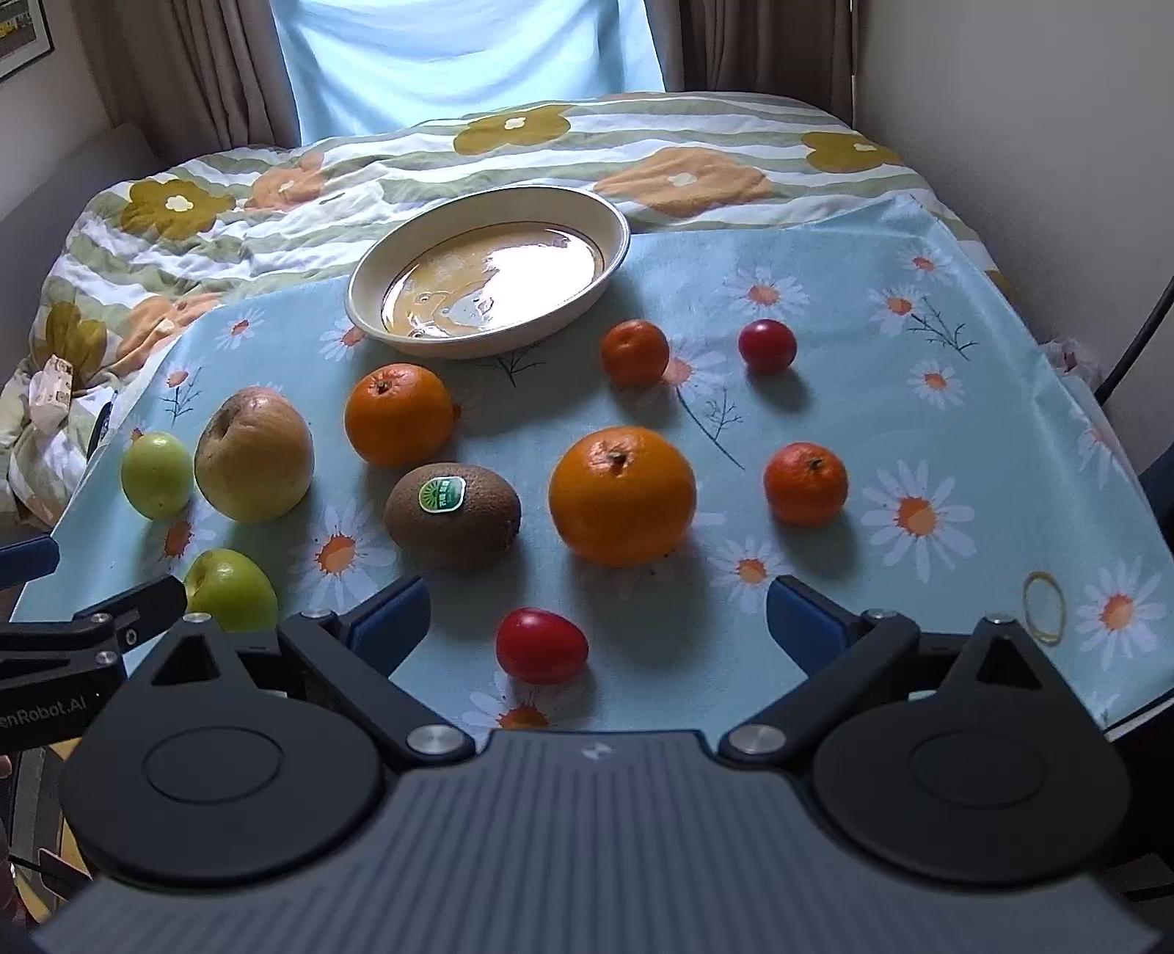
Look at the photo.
### Is the small red tomato near x=540, y=647's width under 23 millimetres?
No

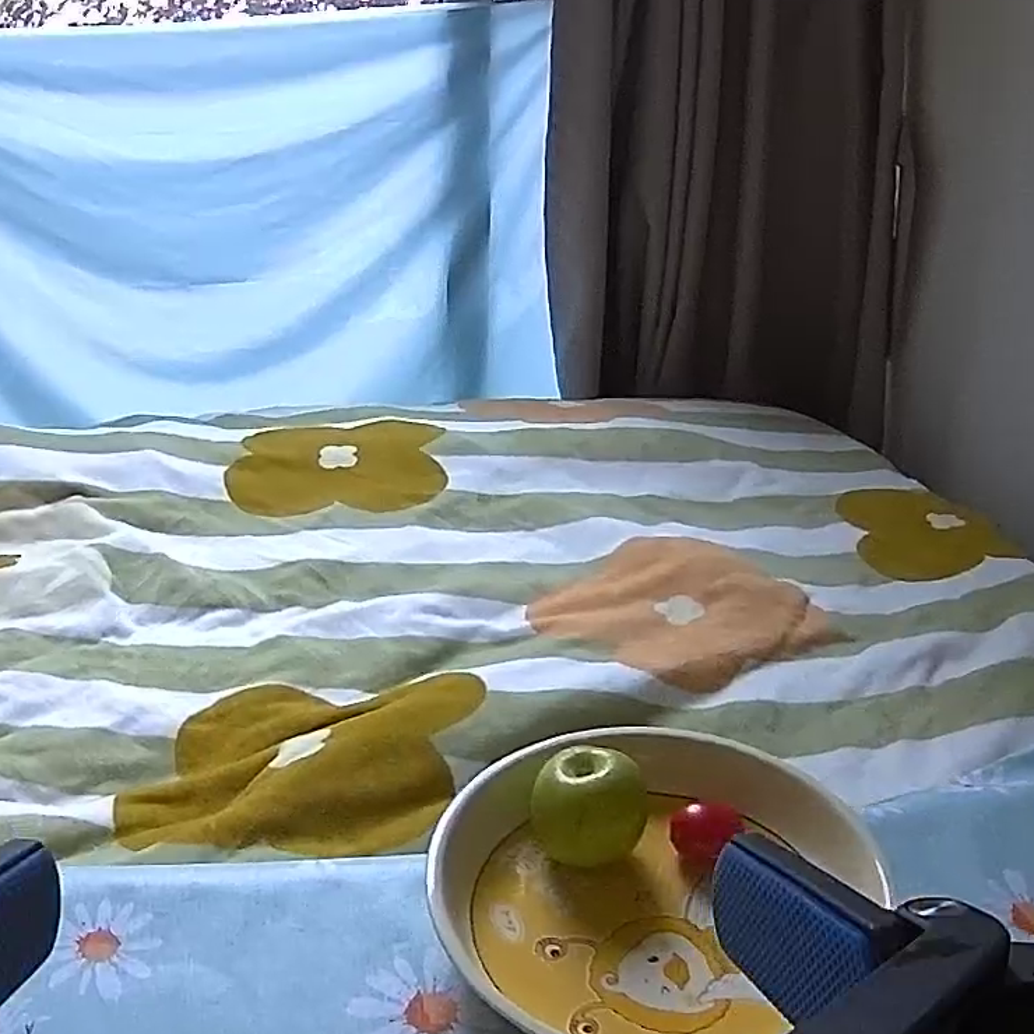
### Is the green fruit's width under 30 millimetres?
No

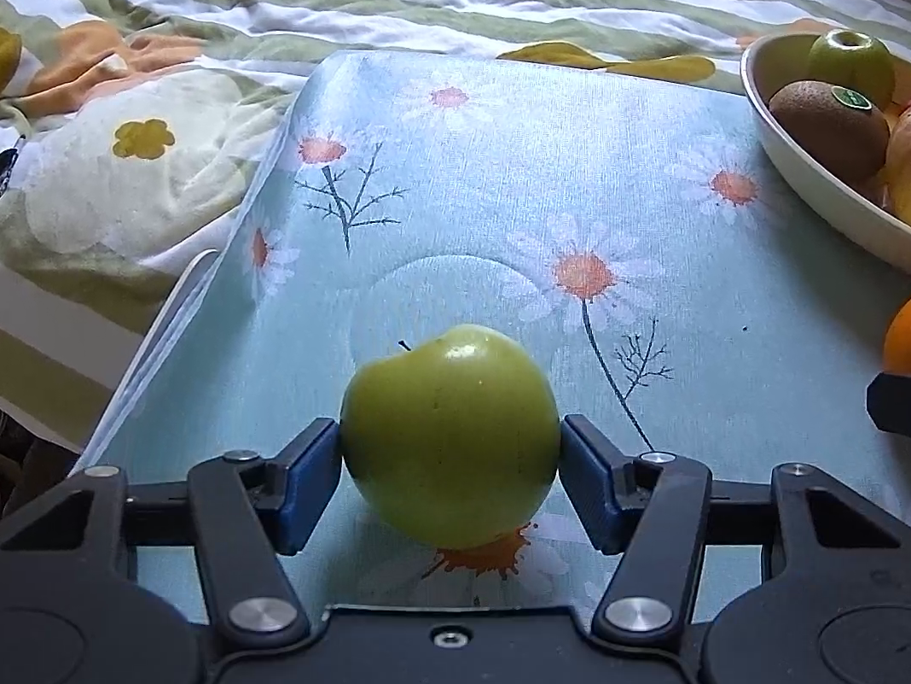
### Is the green apple near x=449, y=425's width under 27 millimetres?
No

